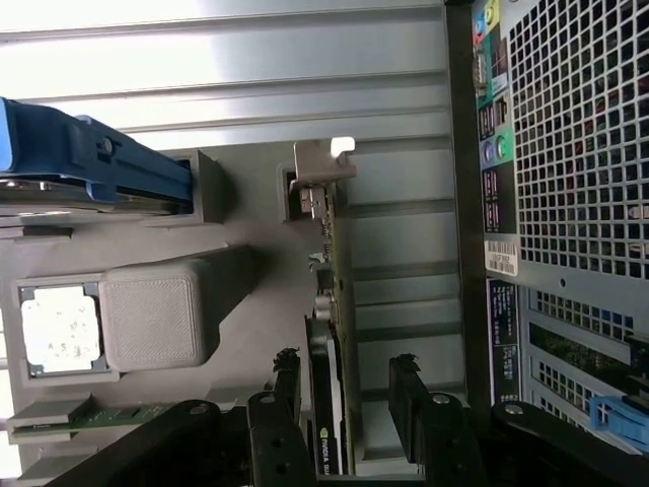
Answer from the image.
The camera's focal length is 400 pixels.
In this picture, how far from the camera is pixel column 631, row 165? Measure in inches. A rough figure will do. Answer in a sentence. Along the camera's viewing axis, pixel column 631, row 165 is 5in out.
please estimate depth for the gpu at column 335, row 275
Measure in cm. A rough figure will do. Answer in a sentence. The gpu at column 335, row 275 is at a depth of 17cm.
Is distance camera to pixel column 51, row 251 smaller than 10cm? no
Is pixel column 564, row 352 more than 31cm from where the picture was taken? no
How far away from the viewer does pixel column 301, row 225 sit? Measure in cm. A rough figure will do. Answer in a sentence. From the viewpoint of this photo, pixel column 301, row 225 is 25cm away.
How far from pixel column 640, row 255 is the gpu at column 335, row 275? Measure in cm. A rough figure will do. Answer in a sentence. The estimated distance from pixel column 640, row 255 to the gpu at column 335, row 275 is 11cm.
